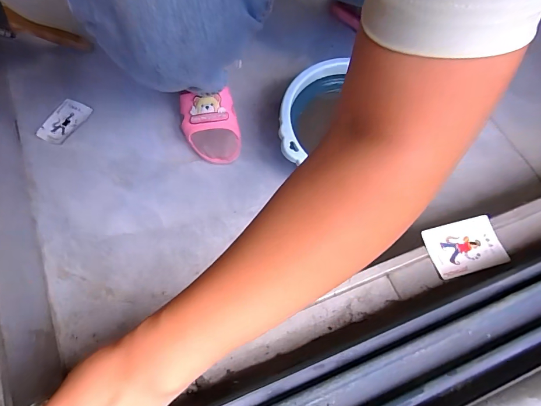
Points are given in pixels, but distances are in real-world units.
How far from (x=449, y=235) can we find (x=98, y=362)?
0.377 metres

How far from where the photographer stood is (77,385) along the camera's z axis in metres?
0.209

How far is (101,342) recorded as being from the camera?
0.436 metres

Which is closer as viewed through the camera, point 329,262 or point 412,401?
point 329,262

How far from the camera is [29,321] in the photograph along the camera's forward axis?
0.382m

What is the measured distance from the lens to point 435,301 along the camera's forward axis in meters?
0.370

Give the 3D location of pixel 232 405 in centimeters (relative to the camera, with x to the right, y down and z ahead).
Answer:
(-3.2, 16.6, 28.6)

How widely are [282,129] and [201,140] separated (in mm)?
132

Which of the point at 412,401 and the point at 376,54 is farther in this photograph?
the point at 412,401

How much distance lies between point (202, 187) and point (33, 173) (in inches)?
10.35

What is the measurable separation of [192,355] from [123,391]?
0.049 m

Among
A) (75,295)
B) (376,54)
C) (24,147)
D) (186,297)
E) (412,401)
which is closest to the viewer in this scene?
(376,54)

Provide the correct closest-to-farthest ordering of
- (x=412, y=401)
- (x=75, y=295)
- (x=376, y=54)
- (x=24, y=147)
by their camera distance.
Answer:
(x=376, y=54) < (x=412, y=401) < (x=75, y=295) < (x=24, y=147)

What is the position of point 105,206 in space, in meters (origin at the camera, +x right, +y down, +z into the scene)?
(-0.250, 0.005, 0.508)

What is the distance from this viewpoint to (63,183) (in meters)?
0.511

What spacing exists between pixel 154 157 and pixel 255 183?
0.172 m

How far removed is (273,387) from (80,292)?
0.314 m

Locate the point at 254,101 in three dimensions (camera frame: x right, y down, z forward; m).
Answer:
(-0.032, -0.183, 0.630)

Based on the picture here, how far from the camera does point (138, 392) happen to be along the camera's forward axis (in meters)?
0.208

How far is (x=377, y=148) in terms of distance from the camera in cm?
17.7

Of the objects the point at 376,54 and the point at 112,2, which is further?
the point at 112,2

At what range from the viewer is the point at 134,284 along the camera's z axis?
1.552 feet

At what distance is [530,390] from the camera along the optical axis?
1.235 ft
